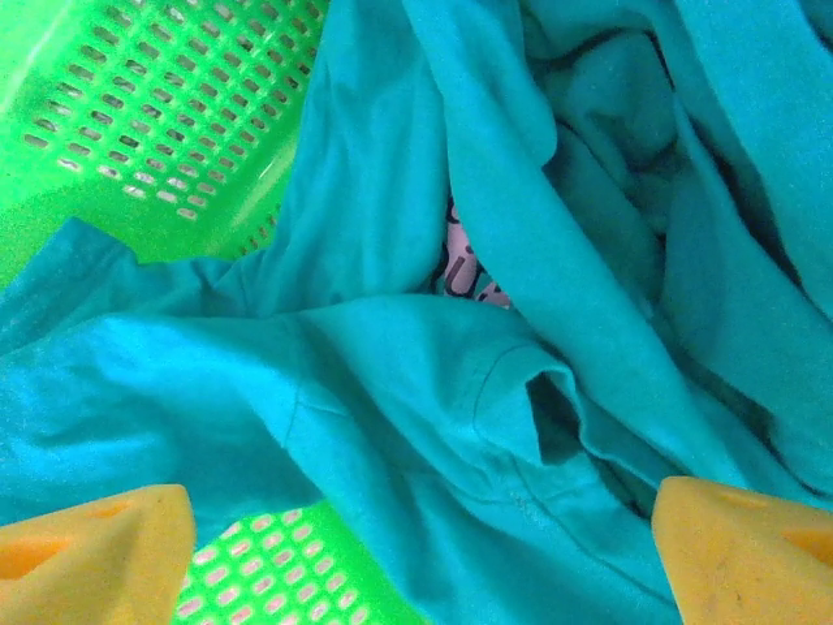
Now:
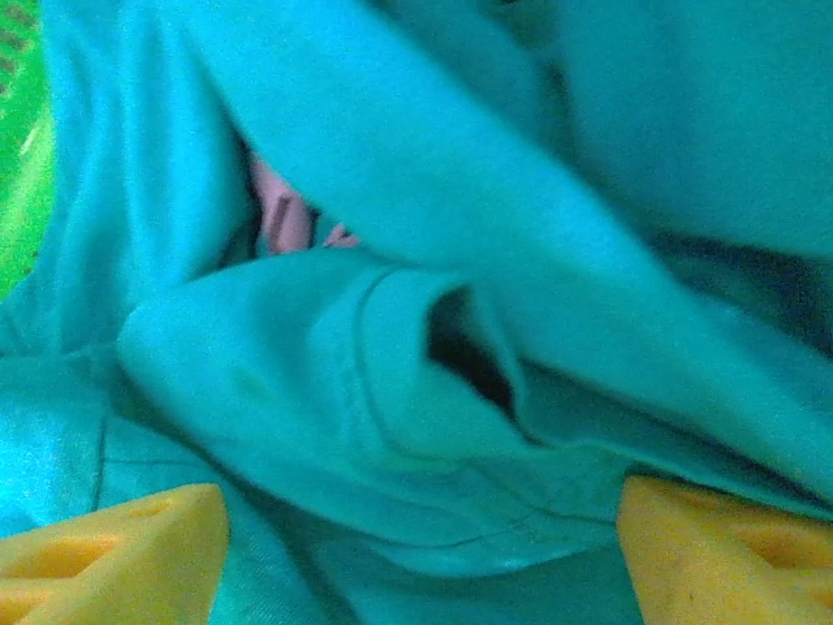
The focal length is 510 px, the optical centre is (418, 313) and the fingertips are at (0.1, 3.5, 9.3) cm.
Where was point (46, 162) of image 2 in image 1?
[271, 185]
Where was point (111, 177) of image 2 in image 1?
[332, 203]
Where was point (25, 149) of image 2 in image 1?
[261, 174]
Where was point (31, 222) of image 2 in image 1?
[251, 224]
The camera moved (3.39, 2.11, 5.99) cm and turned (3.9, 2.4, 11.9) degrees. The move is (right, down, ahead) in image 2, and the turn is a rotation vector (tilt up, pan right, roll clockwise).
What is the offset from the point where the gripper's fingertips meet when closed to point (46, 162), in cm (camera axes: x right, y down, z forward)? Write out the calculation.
In image 1: (271, 185)
Lens distortion: small
Without the rotation = (271, 185) rotated by (-3.9, -2.4, -11.9) degrees = (230, 255)
Disparity in x = 230 - 46 = 184 px
Pixels from centre = 230 - 418 = -188 px
Depth = (focal length × move right - pixels from centre × move ahead) / disparity = (510 × 3.39 - (-188) × 5.99) / 184 = (1728.9 - (-1126.12)) / 184 = 2855.02 / 184 = 15.5 cm
Right of the camera ≈ -11.5 cm
Down from the camera ≈ -4.7 cm
From the fingertips = (right, down, depth) - fingertips = (-11.5, -4.7, 15.5) - (0.1, 3.5, 9.3) = (-11.6, -8.2, 6.2) cm
Between the fingers? no
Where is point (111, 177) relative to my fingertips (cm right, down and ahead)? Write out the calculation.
In image 1: (332, 203)
Lens distortion: small
Without the rotation = (332, 203) rotated by (-3.9, -2.4, -11.9) degrees = (294, 260)
Disparity in x = 294 - 111 = 183 px
Pixels from centre = 294 - 418 = -124 px
Depth = (focal length × move right - pixels from centre × move ahead) / disparity = (510 × 3.39 - (-124) × 5.99) / 183 = (1728.9 - (-742.76)) / 183 = 2471.66 / 183 = 13.5 cm
Right of the camera = (x - centre x) × depth / focal length = (111 - 418) × 13.5 / 510 = -8.1 cm
Down from the camera = (y - centre y) × depth / focal length = (177 - 313) × 13.5 / 510 = -3.6 cm
From the fingertips = (right, down, depth) - fingertips = (-8.1, -3.6, 13.5) - (0.1, 3.5, 9.3) = (-8.2, -7.1, 4.2) cm
Between the fingers? no
